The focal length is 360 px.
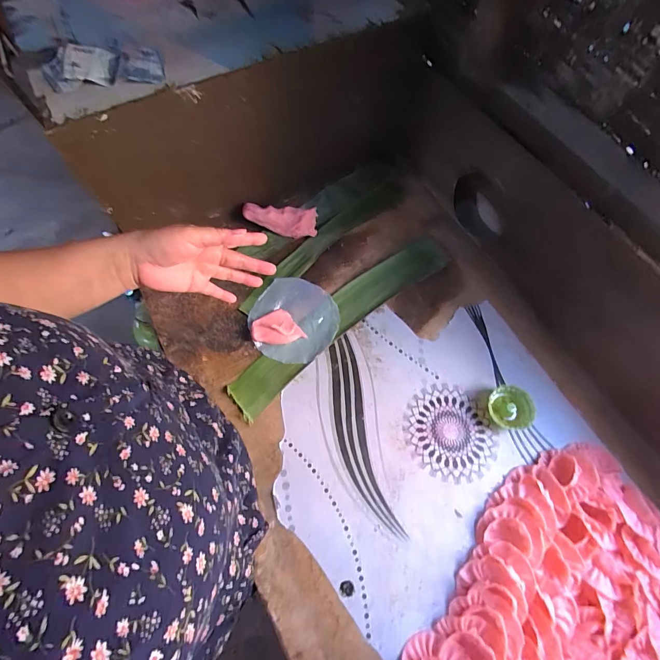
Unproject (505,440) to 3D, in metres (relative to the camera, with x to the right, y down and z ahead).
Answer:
(0.245, 0.154, 0.506)

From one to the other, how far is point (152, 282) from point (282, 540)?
1.131 feet

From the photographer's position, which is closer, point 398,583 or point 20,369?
point 20,369

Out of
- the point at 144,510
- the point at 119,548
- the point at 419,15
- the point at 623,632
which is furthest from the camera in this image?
the point at 419,15

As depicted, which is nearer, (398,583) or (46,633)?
(46,633)

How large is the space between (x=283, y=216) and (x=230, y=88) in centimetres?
20.2

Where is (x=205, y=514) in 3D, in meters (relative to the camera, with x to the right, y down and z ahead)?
(-0.085, 0.126, 0.246)

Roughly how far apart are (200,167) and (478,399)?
533 mm

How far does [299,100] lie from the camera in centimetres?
54.3

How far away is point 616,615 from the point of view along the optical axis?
1.338ft

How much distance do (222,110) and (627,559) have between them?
750 millimetres

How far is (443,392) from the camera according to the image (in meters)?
0.53

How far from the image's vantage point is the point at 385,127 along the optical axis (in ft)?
2.06

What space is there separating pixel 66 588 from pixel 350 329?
1.473ft

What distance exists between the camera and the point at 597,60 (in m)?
0.53

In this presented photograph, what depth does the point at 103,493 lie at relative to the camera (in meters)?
0.20

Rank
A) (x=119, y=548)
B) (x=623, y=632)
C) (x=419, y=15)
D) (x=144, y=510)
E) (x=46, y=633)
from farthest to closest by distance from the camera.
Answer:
(x=419, y=15)
(x=623, y=632)
(x=144, y=510)
(x=119, y=548)
(x=46, y=633)

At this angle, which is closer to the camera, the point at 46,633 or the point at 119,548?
the point at 46,633

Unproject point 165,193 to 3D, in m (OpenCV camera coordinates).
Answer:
(-0.239, -0.197, 0.525)

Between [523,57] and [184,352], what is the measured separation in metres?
0.72

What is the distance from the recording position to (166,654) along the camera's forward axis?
0.621 ft

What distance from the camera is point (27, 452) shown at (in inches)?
7.57

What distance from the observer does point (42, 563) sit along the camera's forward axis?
160 mm
